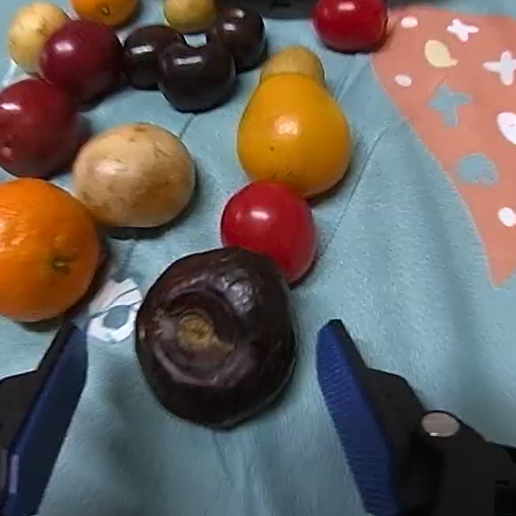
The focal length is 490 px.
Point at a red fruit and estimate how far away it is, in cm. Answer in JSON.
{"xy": [268, 217], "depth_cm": 13.4}
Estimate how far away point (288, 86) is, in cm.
15.2
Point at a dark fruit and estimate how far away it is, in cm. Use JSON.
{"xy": [215, 342], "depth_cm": 11.7}
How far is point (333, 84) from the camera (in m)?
0.19
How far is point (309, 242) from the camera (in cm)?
13.6
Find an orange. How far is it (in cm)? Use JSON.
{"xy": [31, 253], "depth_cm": 13.5}
